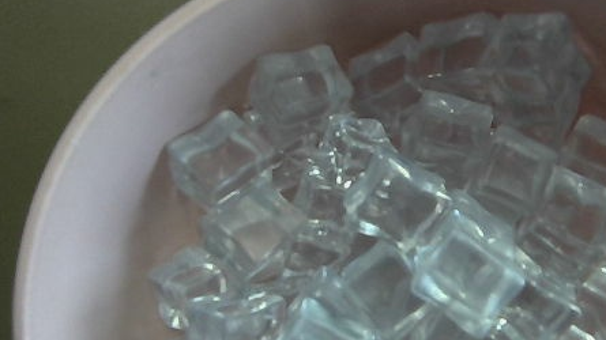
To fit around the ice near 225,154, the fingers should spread 2.9 cm.
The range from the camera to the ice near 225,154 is 19.3 cm.
